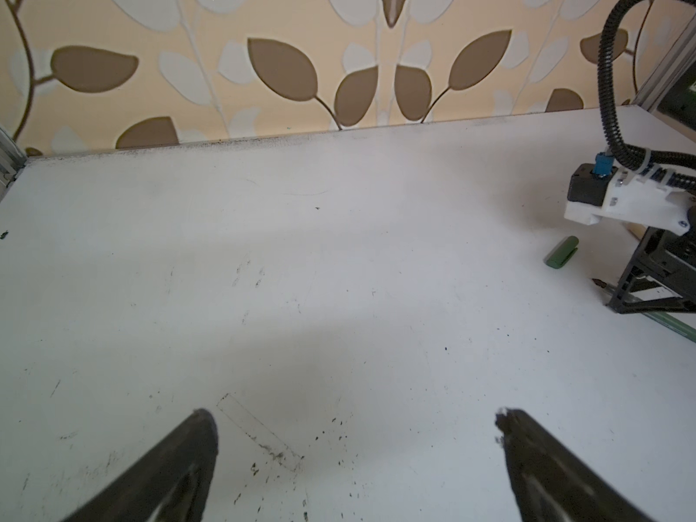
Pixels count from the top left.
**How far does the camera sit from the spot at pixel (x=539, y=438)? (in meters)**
approximately 0.076m

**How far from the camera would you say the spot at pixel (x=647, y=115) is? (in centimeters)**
approximately 56.3cm

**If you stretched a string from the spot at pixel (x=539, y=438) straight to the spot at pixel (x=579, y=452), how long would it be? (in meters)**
approximately 0.232m

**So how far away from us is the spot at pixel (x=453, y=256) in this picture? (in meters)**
approximately 0.349m

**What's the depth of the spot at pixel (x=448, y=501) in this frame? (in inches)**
approximately 8.4in

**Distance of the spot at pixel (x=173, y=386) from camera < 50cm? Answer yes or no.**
yes

